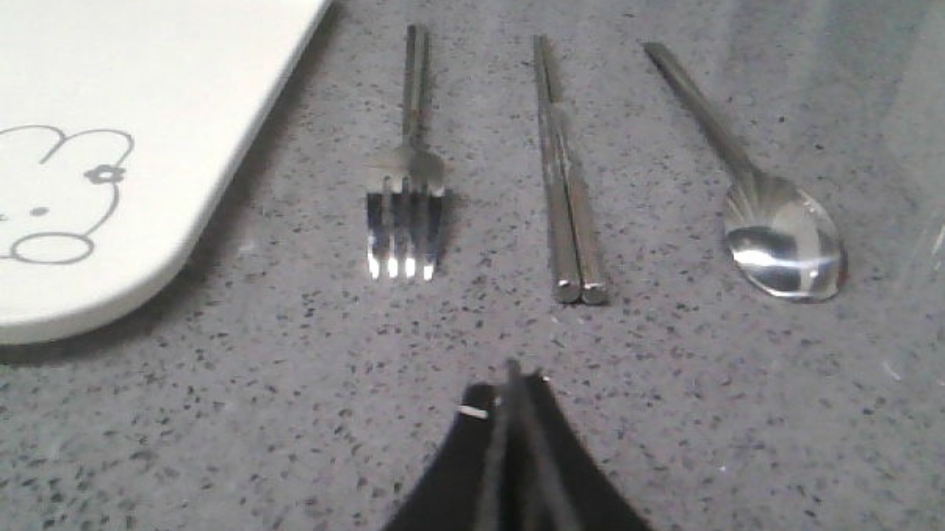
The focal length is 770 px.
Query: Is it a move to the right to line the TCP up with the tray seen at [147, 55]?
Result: No.
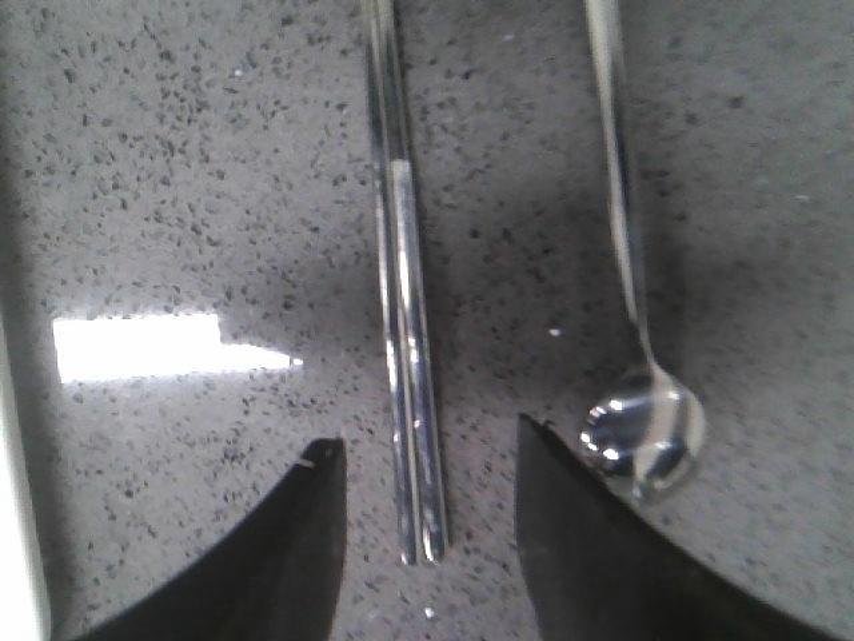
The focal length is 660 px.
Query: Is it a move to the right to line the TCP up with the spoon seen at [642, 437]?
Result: Yes.
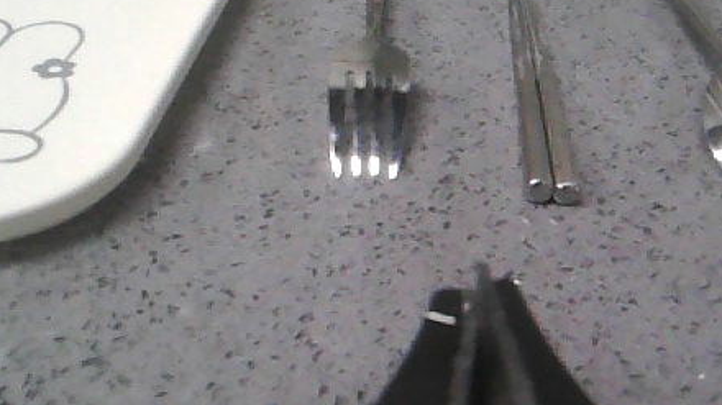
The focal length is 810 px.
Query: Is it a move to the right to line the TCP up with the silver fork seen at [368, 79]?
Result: No.
